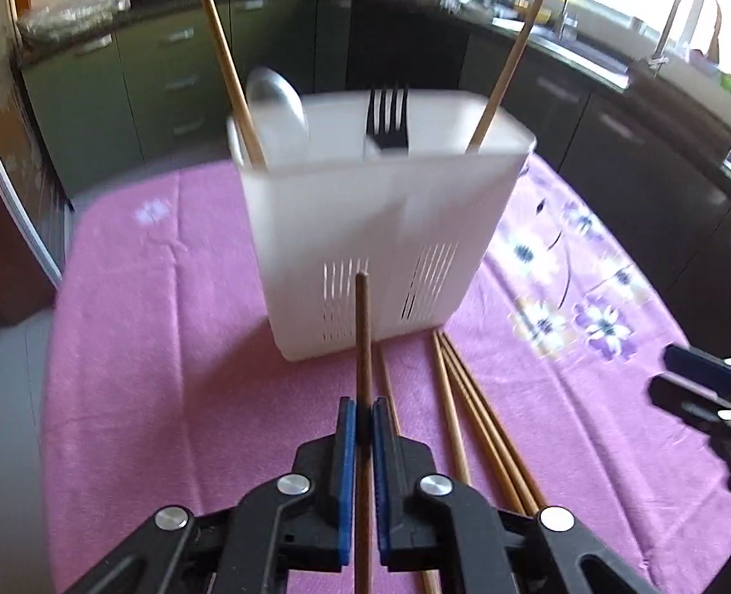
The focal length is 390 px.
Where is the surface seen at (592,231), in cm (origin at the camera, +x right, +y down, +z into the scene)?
(26.4, -7.9, 39.2)

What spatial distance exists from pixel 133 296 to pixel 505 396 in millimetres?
304

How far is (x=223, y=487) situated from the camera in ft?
0.662

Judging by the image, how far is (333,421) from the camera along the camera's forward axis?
0.777 ft

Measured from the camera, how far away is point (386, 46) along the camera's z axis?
1.165 meters

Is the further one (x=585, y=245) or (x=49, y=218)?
(x=49, y=218)

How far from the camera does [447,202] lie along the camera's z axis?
0.592 feet

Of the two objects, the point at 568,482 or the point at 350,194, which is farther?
the point at 568,482

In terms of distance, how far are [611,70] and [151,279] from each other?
4.101 ft

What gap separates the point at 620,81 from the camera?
68.8 centimetres

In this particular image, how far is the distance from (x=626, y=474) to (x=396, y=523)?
10.21 inches

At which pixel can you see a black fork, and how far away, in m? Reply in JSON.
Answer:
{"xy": [388, 117], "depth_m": 0.197}

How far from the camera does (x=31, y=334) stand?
98.9 cm

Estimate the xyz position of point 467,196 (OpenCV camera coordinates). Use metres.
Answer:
(0.050, -0.050, 0.181)

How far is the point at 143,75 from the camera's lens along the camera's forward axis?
46.19 inches

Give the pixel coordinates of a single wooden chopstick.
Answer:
[362, 343]

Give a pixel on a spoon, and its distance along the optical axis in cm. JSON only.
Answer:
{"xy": [277, 104], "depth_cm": 17.2}

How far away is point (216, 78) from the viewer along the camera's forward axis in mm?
1387

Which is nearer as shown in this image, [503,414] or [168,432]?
[168,432]

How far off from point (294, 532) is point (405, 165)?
0.138m

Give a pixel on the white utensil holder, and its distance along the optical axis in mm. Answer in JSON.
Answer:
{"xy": [378, 230], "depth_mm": 181}
